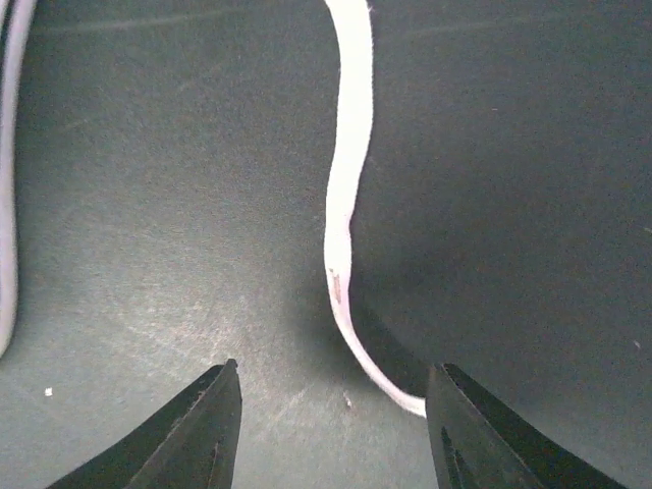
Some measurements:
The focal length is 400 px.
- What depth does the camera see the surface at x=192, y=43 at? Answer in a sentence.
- Looking through the camera, the surface at x=192, y=43 is about 4.8 inches away.
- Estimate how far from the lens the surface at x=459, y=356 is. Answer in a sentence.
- Looking through the camera, the surface at x=459, y=356 is about 4.7 inches away.
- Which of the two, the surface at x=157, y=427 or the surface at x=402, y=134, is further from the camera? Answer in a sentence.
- Between the surface at x=157, y=427 and the surface at x=402, y=134, the more distant from the lens is the surface at x=402, y=134.
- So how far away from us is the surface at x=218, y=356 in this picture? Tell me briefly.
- The surface at x=218, y=356 sits 5.1 inches from the camera.
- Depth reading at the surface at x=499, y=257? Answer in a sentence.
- The camera's distance to the surface at x=499, y=257 comes out to 4.5 inches.
